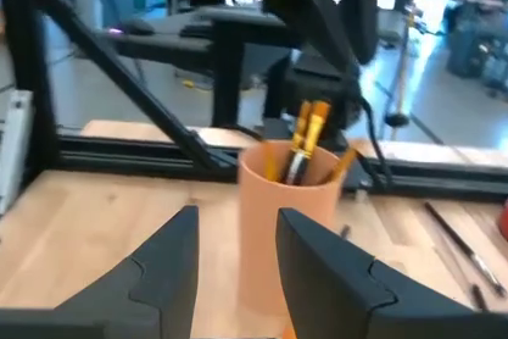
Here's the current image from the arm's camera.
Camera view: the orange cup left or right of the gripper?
Right.
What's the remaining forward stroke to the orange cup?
156 millimetres.
